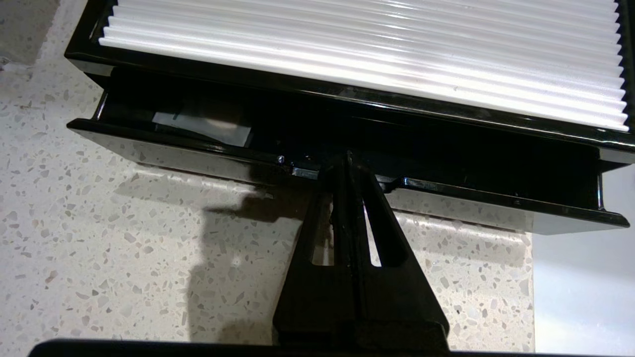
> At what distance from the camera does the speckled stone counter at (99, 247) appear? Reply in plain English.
In camera coordinates, the speckled stone counter at (99, 247) has a depth of 16.4 centimetres.
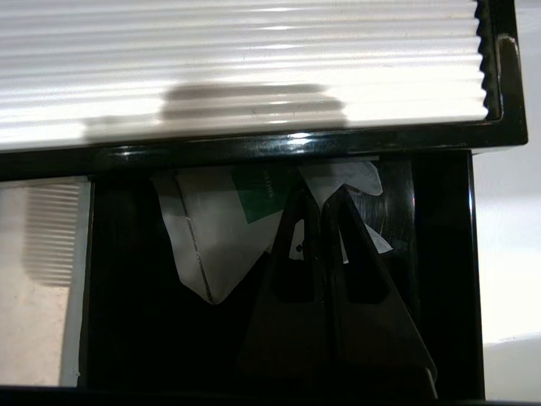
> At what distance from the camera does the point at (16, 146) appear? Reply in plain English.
In camera coordinates, the point at (16, 146) has a depth of 9.4 centimetres.
